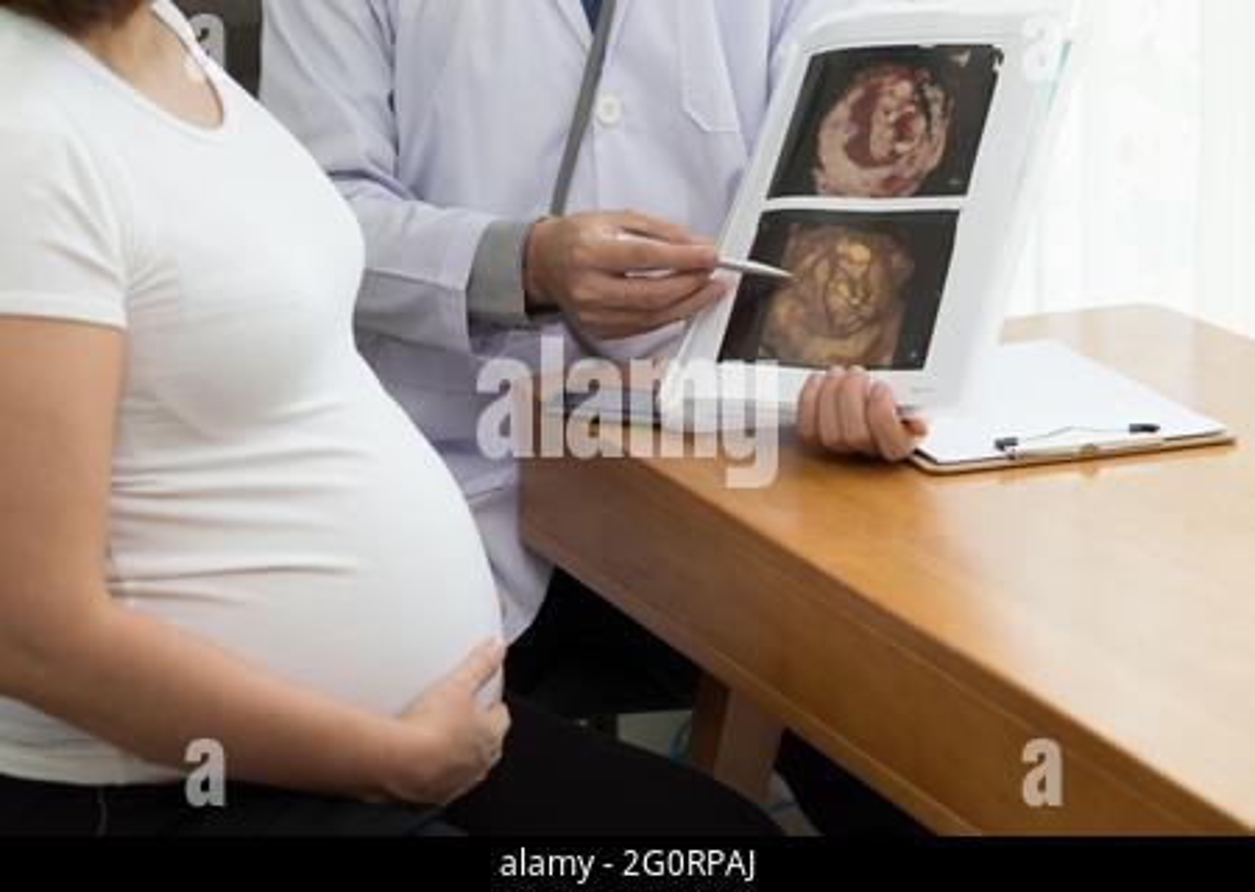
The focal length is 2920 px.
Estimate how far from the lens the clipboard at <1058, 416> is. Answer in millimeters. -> It's about 2134 mm away.
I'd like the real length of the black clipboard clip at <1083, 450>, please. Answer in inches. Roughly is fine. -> About 5 in.
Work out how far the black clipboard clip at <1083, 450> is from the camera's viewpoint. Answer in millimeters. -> Looks like 2083 mm.
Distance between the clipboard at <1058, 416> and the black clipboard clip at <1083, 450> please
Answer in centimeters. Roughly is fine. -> Just about 6 cm.
